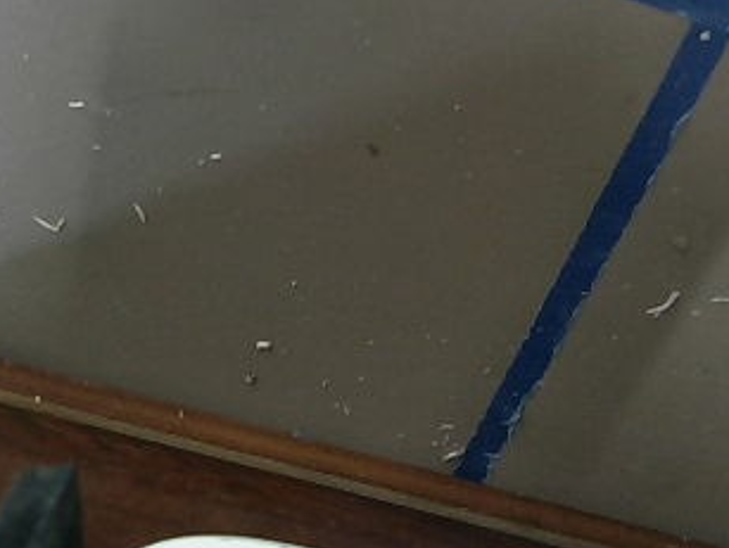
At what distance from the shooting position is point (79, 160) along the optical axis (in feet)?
0.923

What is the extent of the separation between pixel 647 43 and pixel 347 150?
0.075 meters

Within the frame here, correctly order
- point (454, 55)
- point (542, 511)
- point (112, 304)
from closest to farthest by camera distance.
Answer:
point (454, 55) → point (112, 304) → point (542, 511)

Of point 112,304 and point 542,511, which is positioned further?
point 542,511

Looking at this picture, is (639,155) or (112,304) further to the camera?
(112,304)

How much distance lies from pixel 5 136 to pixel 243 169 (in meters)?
0.061

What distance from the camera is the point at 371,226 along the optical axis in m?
0.286

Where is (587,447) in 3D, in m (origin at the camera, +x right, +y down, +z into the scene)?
(0.064, 0.050, 0.325)

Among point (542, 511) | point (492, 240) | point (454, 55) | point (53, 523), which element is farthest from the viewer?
point (542, 511)

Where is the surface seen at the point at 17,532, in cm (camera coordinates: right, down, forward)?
(-3.8, 2.8, 12.3)

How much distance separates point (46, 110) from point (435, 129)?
97 mm

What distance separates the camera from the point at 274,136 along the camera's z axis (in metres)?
0.273

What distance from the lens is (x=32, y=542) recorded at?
4.81 inches

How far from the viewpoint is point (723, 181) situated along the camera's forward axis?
27.1 cm

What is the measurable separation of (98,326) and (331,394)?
0.069 meters

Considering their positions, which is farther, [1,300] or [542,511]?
[542,511]

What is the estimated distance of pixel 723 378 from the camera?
0.306 metres

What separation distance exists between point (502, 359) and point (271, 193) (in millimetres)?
80

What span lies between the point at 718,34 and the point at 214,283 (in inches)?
5.61

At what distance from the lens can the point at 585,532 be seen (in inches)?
13.00

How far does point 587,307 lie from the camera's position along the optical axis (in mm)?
296

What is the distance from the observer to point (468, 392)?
317mm

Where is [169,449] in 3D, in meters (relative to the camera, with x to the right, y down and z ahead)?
(-0.055, 0.049, 0.314)
